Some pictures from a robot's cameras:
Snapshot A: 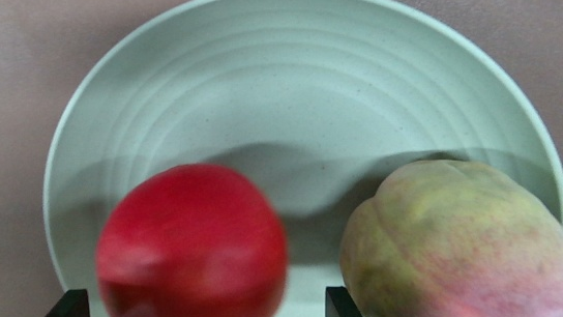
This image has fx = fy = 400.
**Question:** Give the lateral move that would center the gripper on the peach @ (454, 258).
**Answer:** Right by 0.080 m

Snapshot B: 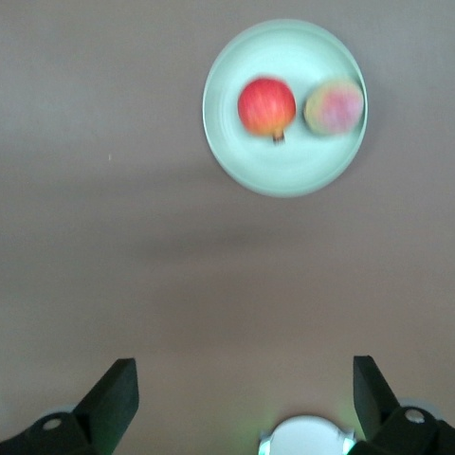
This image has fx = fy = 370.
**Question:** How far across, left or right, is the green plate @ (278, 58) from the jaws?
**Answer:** Right by 0.026 m

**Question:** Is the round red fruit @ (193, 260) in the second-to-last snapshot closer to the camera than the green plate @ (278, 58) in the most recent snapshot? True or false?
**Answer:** True

